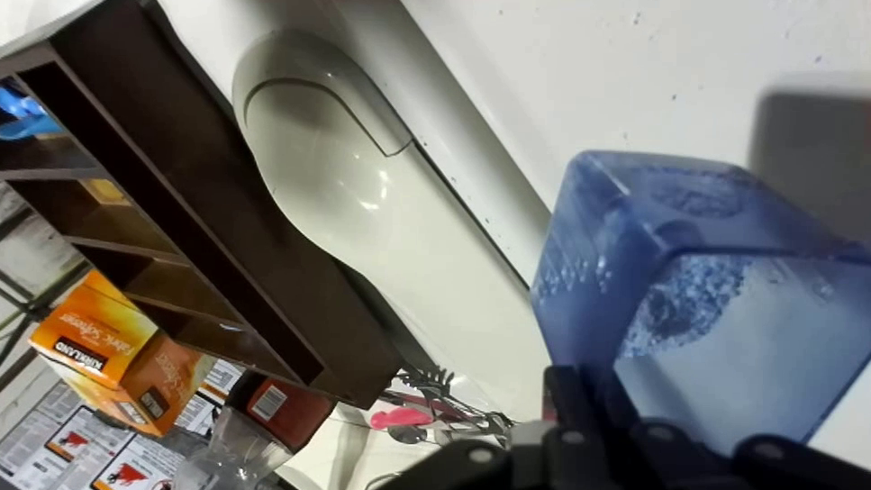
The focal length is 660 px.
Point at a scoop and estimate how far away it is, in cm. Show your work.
Pixel: (685, 190)
Edge pixels: (552, 214), (853, 382)
Span in the image = sqrt((853 - 552)^2 + (382 - 214)^2) = 345 px
Actual span ≈ 8.3 cm
Distance from the camera = focal length * actual span / span in the image = 660 * 8.3 / 345 = 15.9 cm
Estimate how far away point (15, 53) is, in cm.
33.1
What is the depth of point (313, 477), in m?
0.83
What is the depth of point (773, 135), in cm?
21.2
